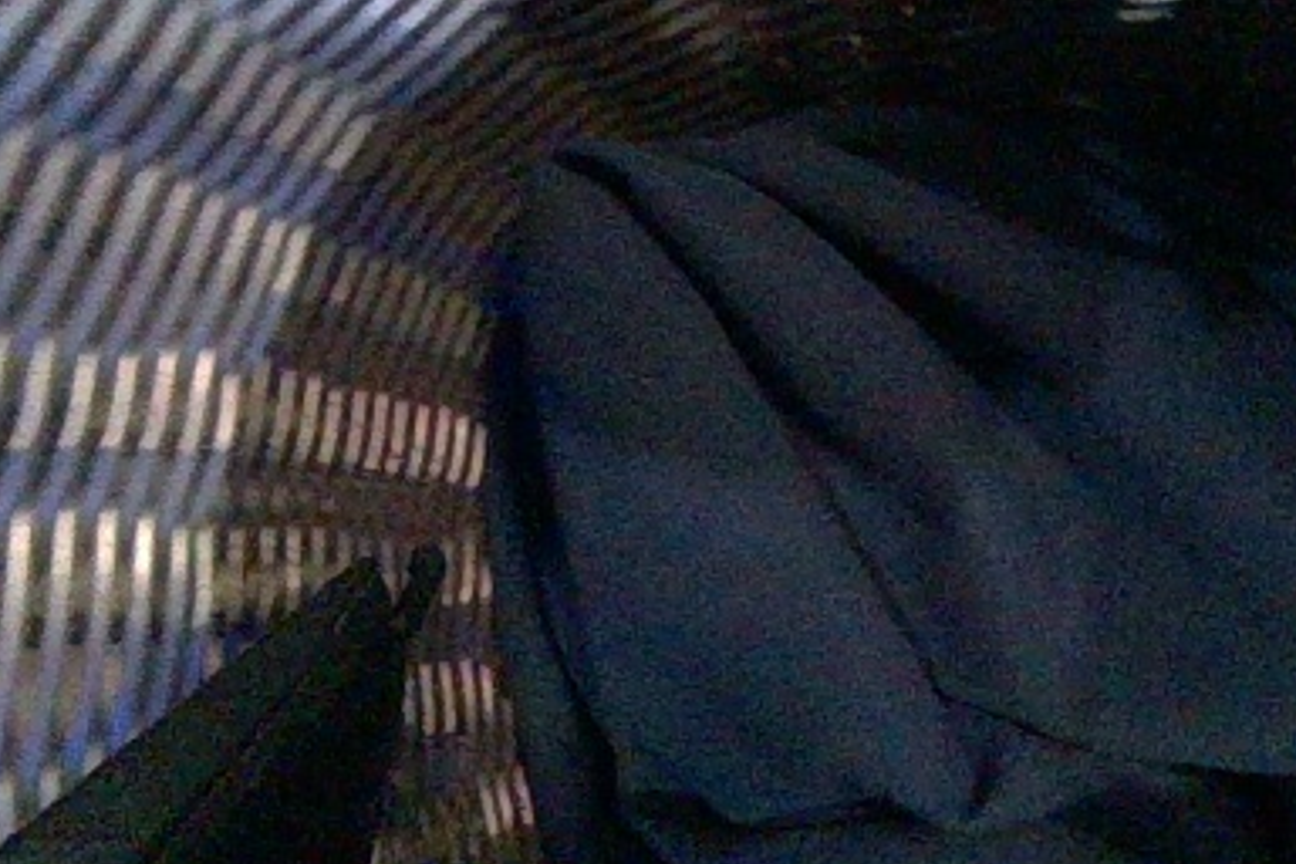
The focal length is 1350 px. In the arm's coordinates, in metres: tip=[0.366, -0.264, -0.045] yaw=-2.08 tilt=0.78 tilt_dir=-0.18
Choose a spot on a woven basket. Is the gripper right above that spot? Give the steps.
Woven basket: pixel (102, 133)
Where the gripper would land: (1111, 577)
Offset right in the picture ≈ -0.133 m
Offset up in the picture ≈ 0.061 m
Picture right, in the arm's axes = (cos(yaw), sin(yaw)) = (cos(-2.08), sin(-2.08)) = (-0.487, -0.873)
Picture up, in the arm's axes = (-sin(yaw), cos(yaw)) = (0.873, -0.487)
Move = offset right × picture right + offset up × picture up = -0.133 × (-0.487, -0.873) + 0.061 × (0.873, -0.487) = (0.118, 0.086) m
Goal = tip + move = (0.366, -0.264) + (0.118, 0.086) = (0.484, -0.178) m
Length of the move = √(0.118² + 0.086²) = 0.146 m
Lined up (within 0.02 m)? 0.146 ≥ 0.02, so no
